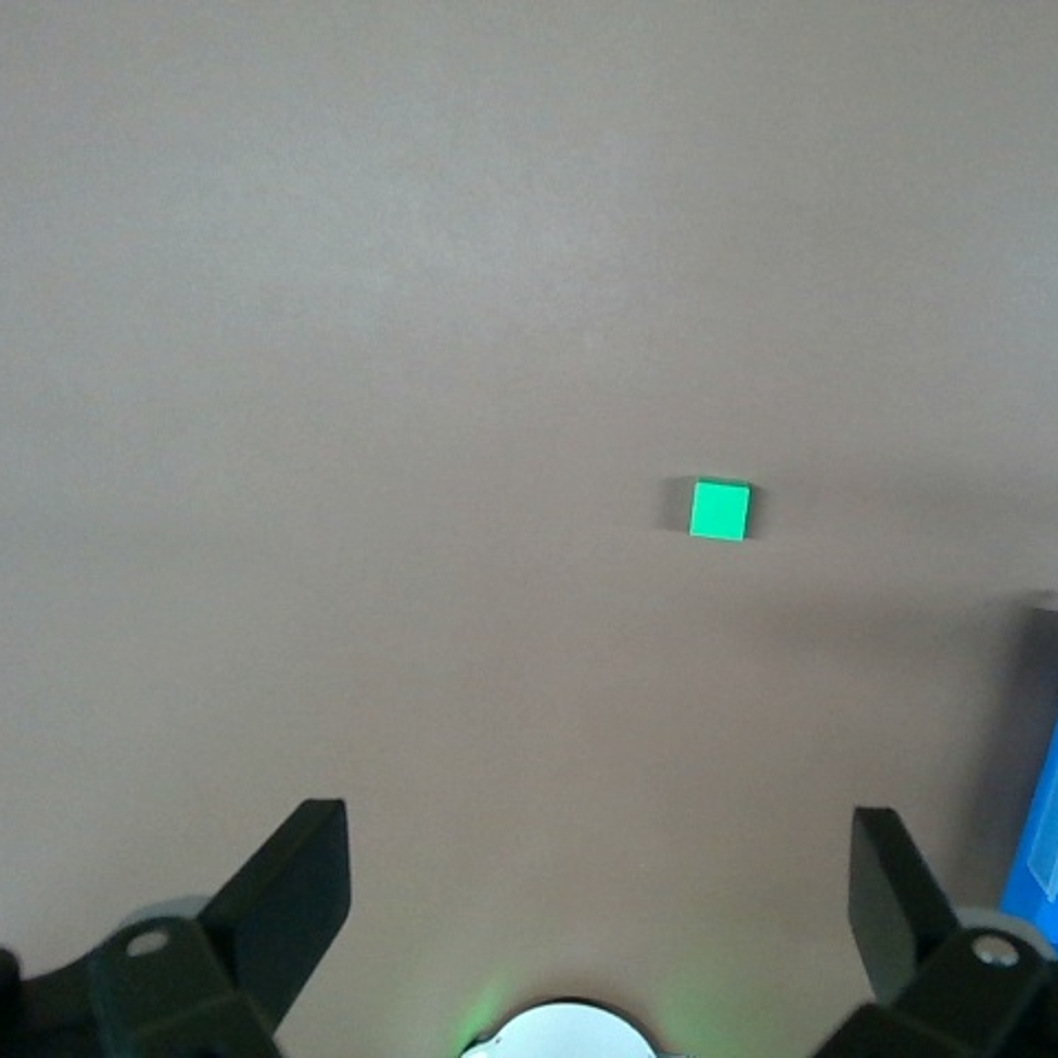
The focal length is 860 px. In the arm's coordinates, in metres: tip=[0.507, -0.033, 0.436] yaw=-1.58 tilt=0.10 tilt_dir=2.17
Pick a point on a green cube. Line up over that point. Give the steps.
Green cube: pixel (719, 510)
Going straight down, the gripper lands at: (694, 534)
Gap right in the image ≈ 0.018 m
Gap up in the image ≈ 0.021 m
Image right, in the arm's axes = (cos(yaw), sin(yaw)) = (cos(-1.58), sin(-1.58)) = (-0.009, -1.000)
Image up, in the arm's axes = (-sin(yaw), cos(yaw)) = (1.000, -0.009)
Move = gap right × image right + gap up × image up = 0.018 × (-0.009, -1.000) + 0.021 × (1.000, -0.009) = (0.021, -0.018) m
Goal = tip + move = (0.507, -0.033) + (0.021, -0.018) = (0.528, -0.051) m
Distance to move = √(0.021² + (-0.018)²) = 0.028 m
Already lined up (within 0.02 m)? 0.028 ≥ 0.02, so no
